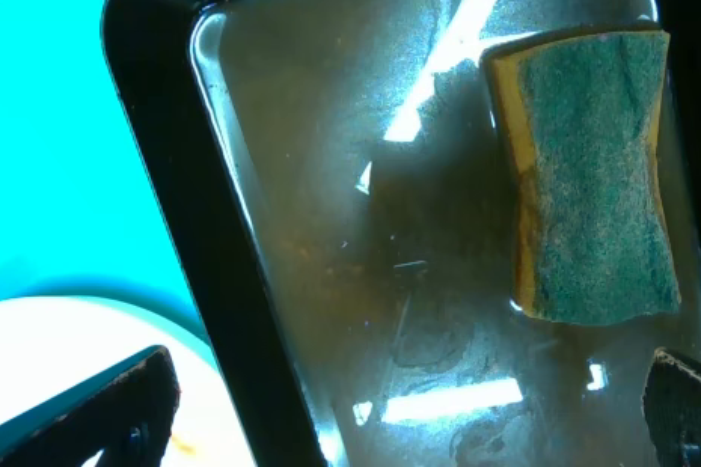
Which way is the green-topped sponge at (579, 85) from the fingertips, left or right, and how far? Right: 5.2 cm
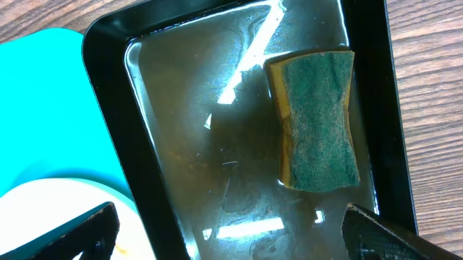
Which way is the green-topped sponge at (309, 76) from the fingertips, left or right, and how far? Right: 5.1 cm
